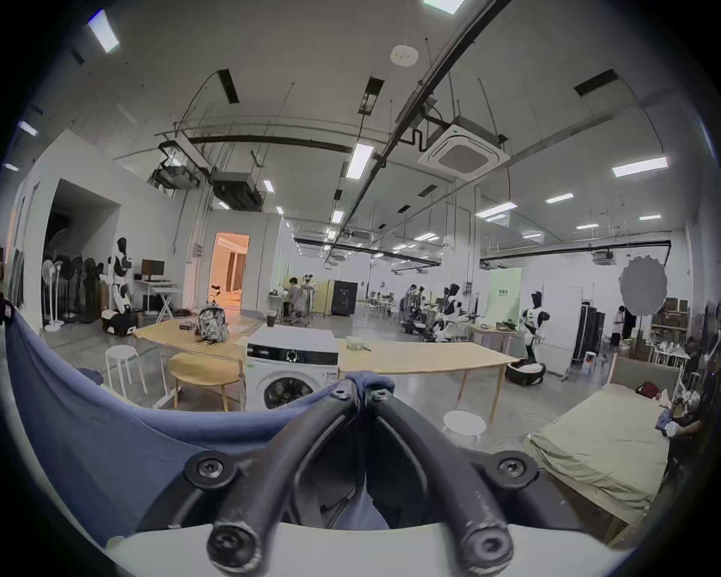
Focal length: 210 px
| point-to-point distance the surface at column 439, row 325–the surface at column 536, row 228 (metres) | 6.6 |
| the surface at column 335, row 269-the surface at column 413, row 311 closer to camera | surface at column 413, row 311 |
| camera-to-surface at column 419, row 381 distance (metres) | 3.0 |
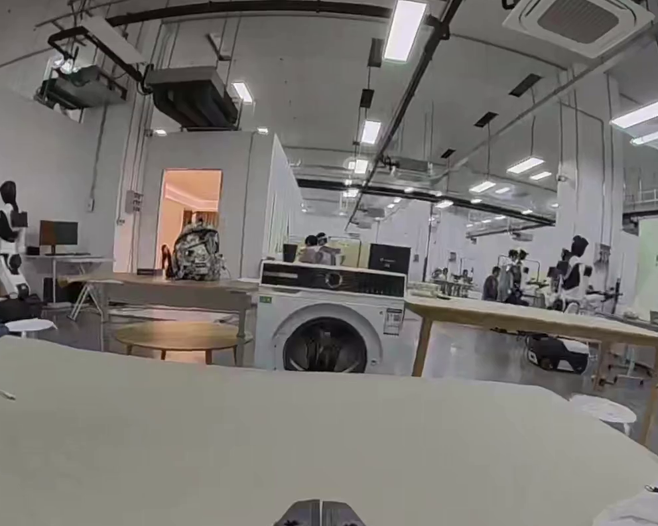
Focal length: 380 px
| point-to-point distance the surface at column 408, row 40–the surface at column 8, row 251 (metres) | 4.7 |
| the surface at column 408, row 40-the surface at column 311, row 205 closer to camera | surface at column 408, row 40 |
| camera-to-surface at column 330, row 84 distance (metres) | 8.5 |
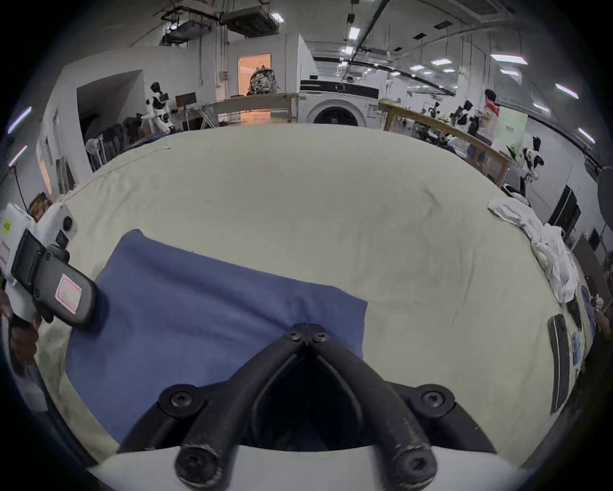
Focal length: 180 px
| point-to-point distance the surface at column 437, row 240–the surface at column 294, row 96 (metres) | 1.4 |
| the surface at column 367, row 267-the surface at column 250, row 208 closer to camera | surface at column 367, row 267 |
| camera-to-surface at column 408, row 175 distance (metres) | 0.3 |
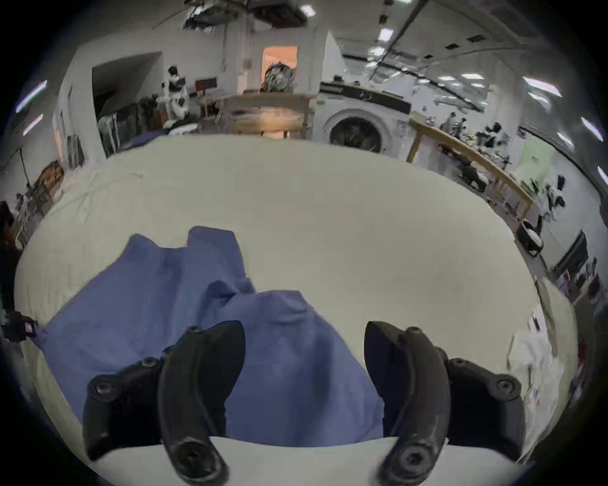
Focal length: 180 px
| point-to-point distance the surface at column 429, row 330–the surface at column 348, row 92 (metres) | 1.2 |
| the surface at column 226, row 129-the surface at column 446, row 298 closer to camera | surface at column 446, row 298 |
| camera-to-surface at column 310, row 221 distance (metres) | 0.3 |
